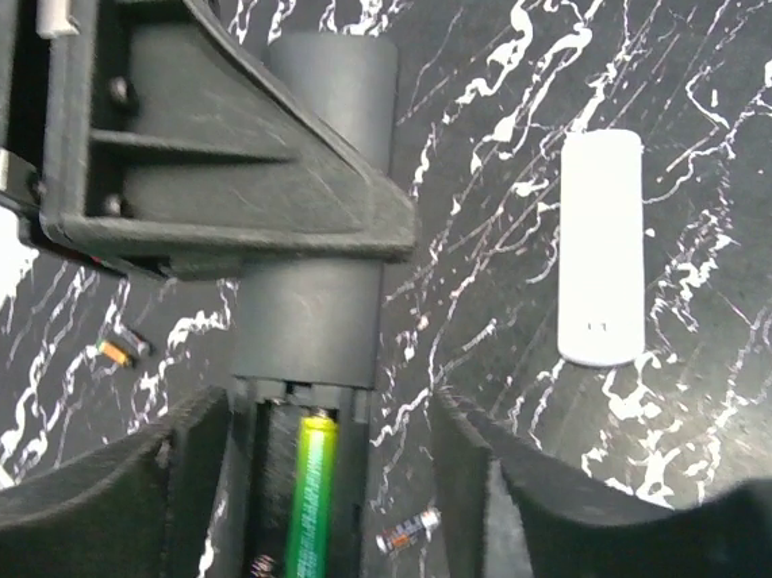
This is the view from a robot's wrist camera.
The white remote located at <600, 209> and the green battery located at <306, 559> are 28.1 cm apart.
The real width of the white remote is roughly 4.4 cm.
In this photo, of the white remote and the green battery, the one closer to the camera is the green battery.
